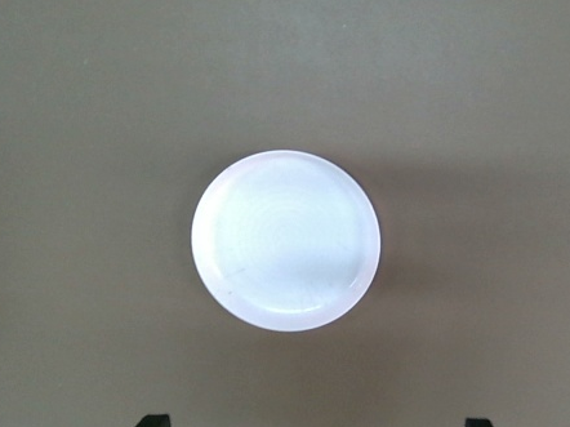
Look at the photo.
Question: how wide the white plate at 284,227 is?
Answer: 18.5 centimeters.

